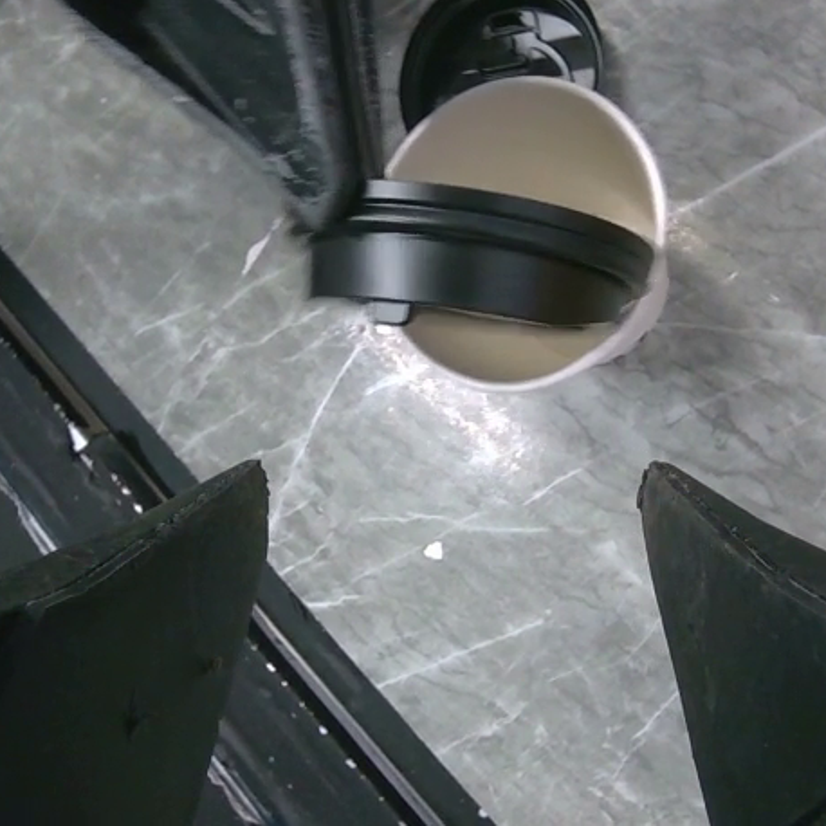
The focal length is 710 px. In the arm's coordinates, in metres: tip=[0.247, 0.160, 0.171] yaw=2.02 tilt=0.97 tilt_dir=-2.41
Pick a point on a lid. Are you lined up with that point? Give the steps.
Lid: at (513, 22)
Spot straight below the gripper: (618, 446)
Gap right in the image ≈ -0.043 m
Gap up in the image ≈ 0.187 m
Image right, in the arm's axes = (cos(yaw), sin(yaw)) = (cos(2.02), sin(2.02)) = (-0.434, 0.901)
Image up, in the arm's axes = (-sin(yaw), cos(yaw)) = (-0.901, -0.434)
Move = gap right · image right + gap up · image up = -0.043 · (-0.434, 0.901) + 0.187 · (-0.901, -0.434) = (-0.150, -0.120) m
Goal = tip + move = (0.247, 0.160) + (-0.150, -0.120) = (0.097, 0.040) m
Distance to move = √((-0.150)² + (-0.120)²) = 0.192 m
Lined up (within 0.02 m)? 0.192 ≥ 0.02, so no
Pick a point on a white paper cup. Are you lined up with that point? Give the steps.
White paper cup: at (541, 139)
Spot straight below the gripper: (618, 446)
Gap right in the image ≈ 0.000 m
Gap up in the image ≈ 0.093 m
Image right, in the arm's axes = (cos(yaw), sin(yaw)) = (cos(2.02), sin(2.02)) = (-0.434, 0.901)
Image up, in the arm's axes = (-sin(yaw), cos(yaw)) = (-0.901, -0.434)
Move = gap right · image right + gap up · image up = 0.000 · (-0.434, 0.901) + 0.093 · (-0.901, -0.434) = (-0.084, -0.040) m
Goal = tip + move = (0.247, 0.160) + (-0.084, -0.040) = (0.163, 0.120) m
Distance to move = √((-0.084)² + (-0.040)²) = 0.093 m
Lined up (within 0.02 m)? 0.093 ≥ 0.02, so no
